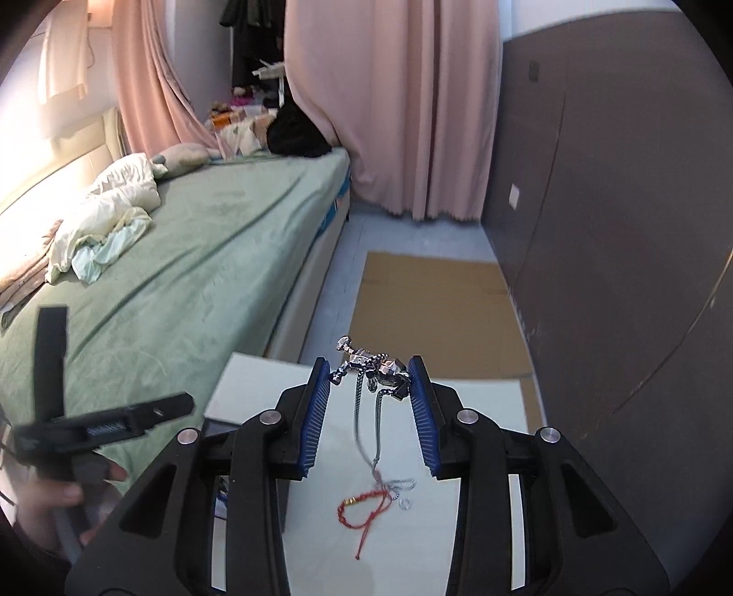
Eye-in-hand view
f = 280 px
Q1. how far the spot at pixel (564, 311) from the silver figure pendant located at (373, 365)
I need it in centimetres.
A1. 86.4 centimeters

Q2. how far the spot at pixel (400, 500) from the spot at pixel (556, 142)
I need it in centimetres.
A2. 108.9 centimeters

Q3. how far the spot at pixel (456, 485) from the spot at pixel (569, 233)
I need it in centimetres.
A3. 81.1 centimeters

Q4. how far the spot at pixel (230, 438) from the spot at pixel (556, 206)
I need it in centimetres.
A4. 104.5 centimeters

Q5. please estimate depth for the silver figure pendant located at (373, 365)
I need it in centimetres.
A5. 12.5 centimeters

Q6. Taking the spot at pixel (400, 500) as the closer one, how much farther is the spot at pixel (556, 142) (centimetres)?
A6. 46.2 centimeters

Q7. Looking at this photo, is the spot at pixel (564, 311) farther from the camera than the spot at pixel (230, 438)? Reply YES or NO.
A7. YES

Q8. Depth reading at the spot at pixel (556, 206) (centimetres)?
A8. 77.5 centimeters

